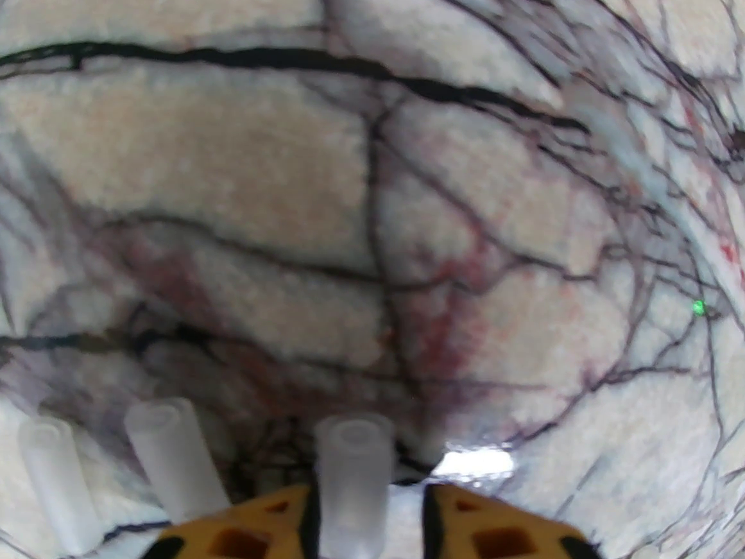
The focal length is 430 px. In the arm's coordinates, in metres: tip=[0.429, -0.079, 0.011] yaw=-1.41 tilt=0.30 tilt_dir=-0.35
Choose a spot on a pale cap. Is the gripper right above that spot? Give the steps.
Pale cap: at (354, 481)
Spot straight below the gripper: (350, 486)
Offset right in the image ≈ -0.001 m
Offset up in the image ≈ 0.009 m
Image right, in the arm's axes = (cos(yaw), sin(yaw)) = (cos(-1.41), sin(-1.41)) = (0.160, -0.987)
Image up, in the arm's axes = (-sin(yaw), cos(yaw)) = (0.987, 0.160)
Move = offset right × image right + offset up × image up = -0.001 × (0.160, -0.987) + 0.009 × (0.987, 0.160) = (0.009, 0.002) m
New position = tip + move = (0.429, -0.079) + (0.009, 0.002) = (0.438, -0.077) m
Length of the move = √(0.009² + 0.002²) = 0.009 m
Lined up (within 0.02 m)? 0.009 < 0.02, so yes
